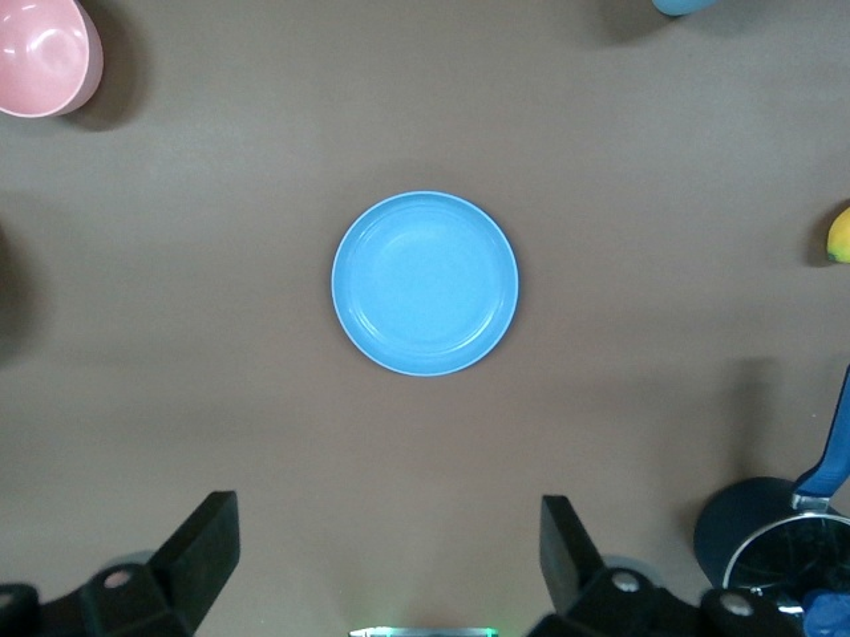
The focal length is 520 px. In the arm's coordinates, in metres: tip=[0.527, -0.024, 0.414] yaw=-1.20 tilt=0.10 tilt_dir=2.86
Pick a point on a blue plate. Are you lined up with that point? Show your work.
Blue plate: at (423, 279)
Spot straight below the gripper: (437, 301)
Error right in the picture ≈ -0.015 m
Error up in the picture ≈ 0.025 m
Picture right, in the arm's axes = (cos(yaw), sin(yaw)) = (cos(-1.20), sin(-1.20)) = (0.362, -0.932)
Picture up, in the arm's axes = (-sin(yaw), cos(yaw)) = (0.932, 0.362)
Move = error right × picture right + error up × picture up = -0.015 × (0.362, -0.932) + 0.025 × (0.932, 0.362) = (0.018, 0.023) m
Goal = tip + move = (0.527, -0.024) + (0.018, 0.023) = (0.545, -0.001) m
Distance to move = √(0.018² + 0.023²) = 0.029 m
Lined up (within 0.02 m)? 0.029 ≥ 0.02, so no
